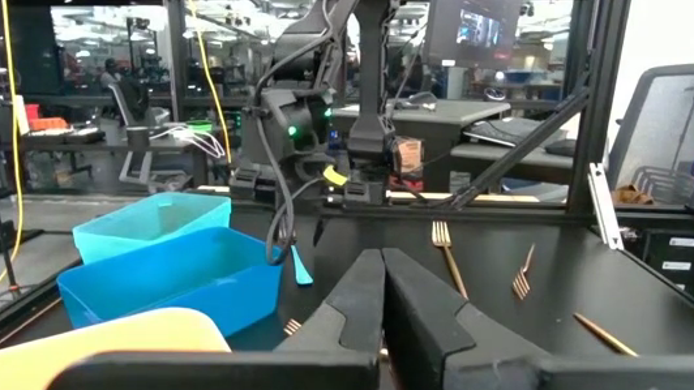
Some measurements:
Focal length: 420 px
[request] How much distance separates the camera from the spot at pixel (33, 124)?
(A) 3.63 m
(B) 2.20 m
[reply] B
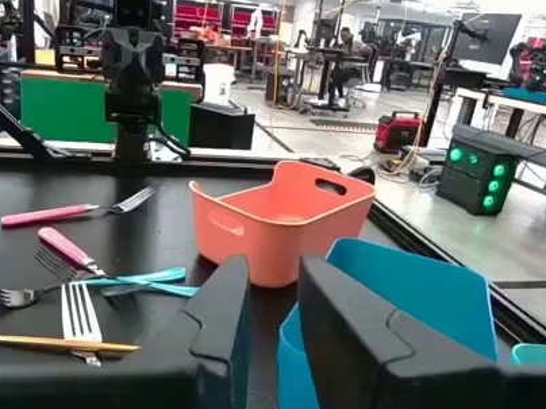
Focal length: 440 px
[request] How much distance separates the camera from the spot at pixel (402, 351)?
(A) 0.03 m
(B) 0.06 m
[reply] B
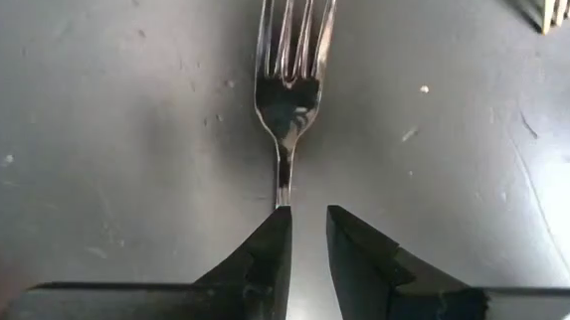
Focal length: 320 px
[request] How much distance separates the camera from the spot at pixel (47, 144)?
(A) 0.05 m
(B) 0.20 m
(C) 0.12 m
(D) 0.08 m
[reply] C
